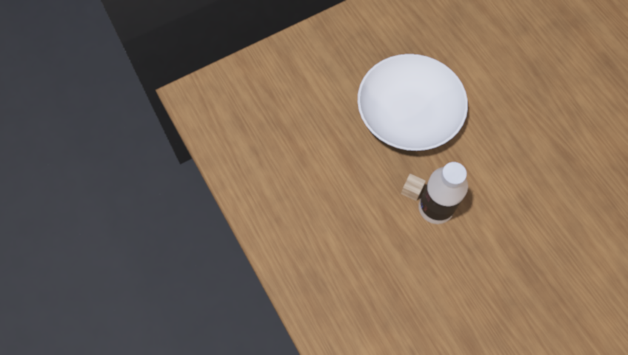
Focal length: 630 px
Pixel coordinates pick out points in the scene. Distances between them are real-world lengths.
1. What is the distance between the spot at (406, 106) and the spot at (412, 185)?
around 14.3 centimeters
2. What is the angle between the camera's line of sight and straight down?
around 22°
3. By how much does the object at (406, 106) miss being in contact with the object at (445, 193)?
around 5.1 centimeters
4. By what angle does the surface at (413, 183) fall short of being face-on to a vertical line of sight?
around 0°
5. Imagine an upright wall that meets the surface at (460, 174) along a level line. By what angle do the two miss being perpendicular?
around 0°
